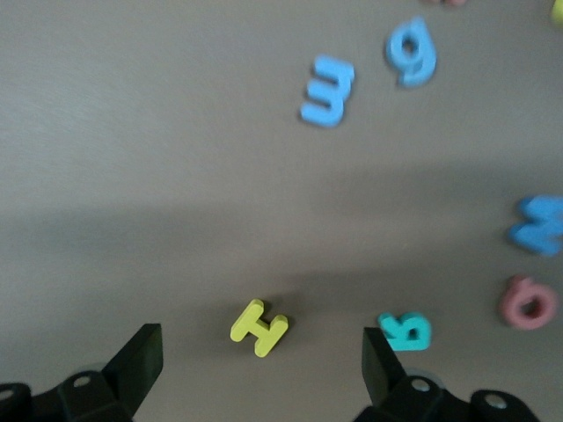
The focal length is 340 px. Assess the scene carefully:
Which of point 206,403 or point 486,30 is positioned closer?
point 486,30

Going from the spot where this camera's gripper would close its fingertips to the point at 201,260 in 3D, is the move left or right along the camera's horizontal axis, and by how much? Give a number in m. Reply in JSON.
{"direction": "left", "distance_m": 0.044}

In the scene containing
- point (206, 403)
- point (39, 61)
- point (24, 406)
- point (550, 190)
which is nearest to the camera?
point (24, 406)

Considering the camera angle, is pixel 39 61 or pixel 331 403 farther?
pixel 331 403

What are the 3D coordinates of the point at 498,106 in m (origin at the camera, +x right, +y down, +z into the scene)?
(0.136, -0.069, 0.214)

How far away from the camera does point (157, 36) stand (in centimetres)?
19.9

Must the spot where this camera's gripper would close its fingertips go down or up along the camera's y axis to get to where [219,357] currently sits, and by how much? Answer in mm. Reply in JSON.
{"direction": "down", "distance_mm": 38}

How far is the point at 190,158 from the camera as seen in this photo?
0.213 meters

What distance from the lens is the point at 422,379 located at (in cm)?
10.5

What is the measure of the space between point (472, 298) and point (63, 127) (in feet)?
0.958

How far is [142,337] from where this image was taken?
5.29 inches

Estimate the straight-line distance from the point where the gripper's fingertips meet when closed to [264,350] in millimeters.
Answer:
74

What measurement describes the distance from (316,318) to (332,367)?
0.133ft

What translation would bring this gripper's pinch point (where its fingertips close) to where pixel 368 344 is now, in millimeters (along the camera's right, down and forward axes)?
(44, -10, -26)

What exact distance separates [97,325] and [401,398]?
0.694 ft

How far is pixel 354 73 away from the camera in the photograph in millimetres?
207

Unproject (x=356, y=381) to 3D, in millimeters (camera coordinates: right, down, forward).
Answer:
(53, 122, 247)

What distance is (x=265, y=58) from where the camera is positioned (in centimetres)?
20.4

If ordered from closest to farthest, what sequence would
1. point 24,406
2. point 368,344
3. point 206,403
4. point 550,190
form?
point 24,406
point 368,344
point 550,190
point 206,403

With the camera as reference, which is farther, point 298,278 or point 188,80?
point 298,278

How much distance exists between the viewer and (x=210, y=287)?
23.0cm

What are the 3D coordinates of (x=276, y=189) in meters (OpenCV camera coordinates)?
(-0.005, -0.016, 0.219)

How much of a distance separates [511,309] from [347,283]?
0.376 ft

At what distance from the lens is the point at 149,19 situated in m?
0.198

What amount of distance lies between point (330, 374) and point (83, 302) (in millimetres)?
179

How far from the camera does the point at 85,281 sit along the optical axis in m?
0.226

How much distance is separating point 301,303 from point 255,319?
0.108ft
